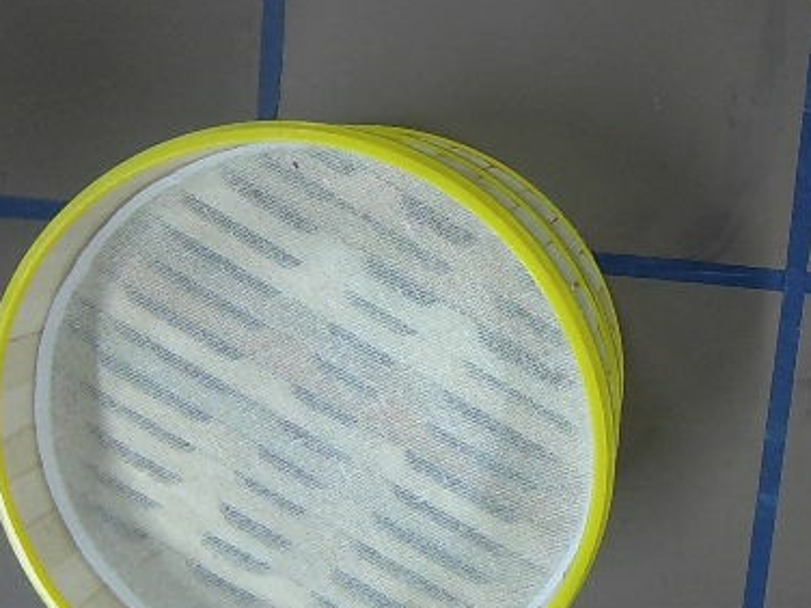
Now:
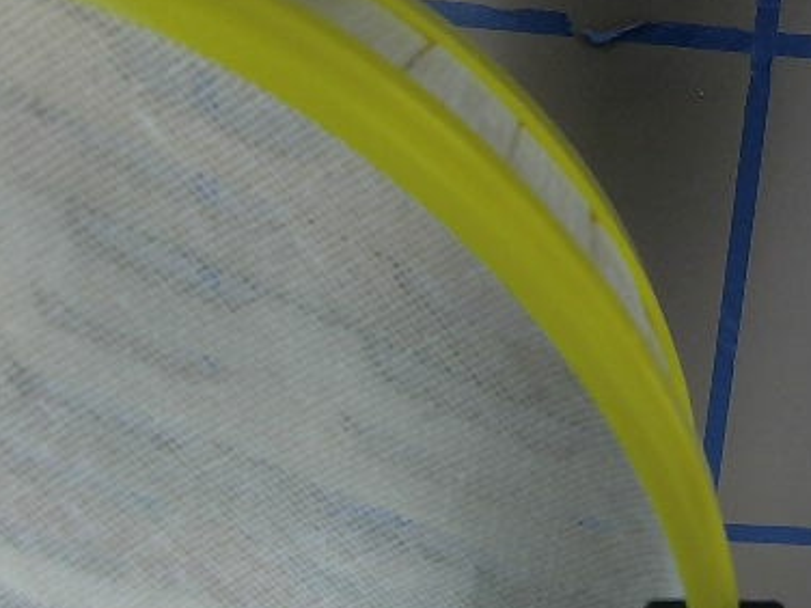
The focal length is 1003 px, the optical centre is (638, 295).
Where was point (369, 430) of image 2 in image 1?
out of view
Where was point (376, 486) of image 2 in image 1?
out of view
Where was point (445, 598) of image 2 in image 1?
out of view
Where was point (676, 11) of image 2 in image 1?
out of view
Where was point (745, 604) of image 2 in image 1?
on the gripper
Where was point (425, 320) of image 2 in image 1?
out of view
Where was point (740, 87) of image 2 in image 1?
out of view
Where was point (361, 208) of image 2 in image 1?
out of view
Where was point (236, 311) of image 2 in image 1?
out of view
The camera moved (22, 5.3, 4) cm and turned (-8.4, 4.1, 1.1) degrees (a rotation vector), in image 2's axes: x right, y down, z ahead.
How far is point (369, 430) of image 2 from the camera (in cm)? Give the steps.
Match in image 1: out of view, so can't triangulate
Depth by eye ≈ 17.3 cm
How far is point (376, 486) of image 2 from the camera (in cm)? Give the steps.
Match in image 1: out of view, so can't triangulate
Depth by eye ≈ 17.7 cm
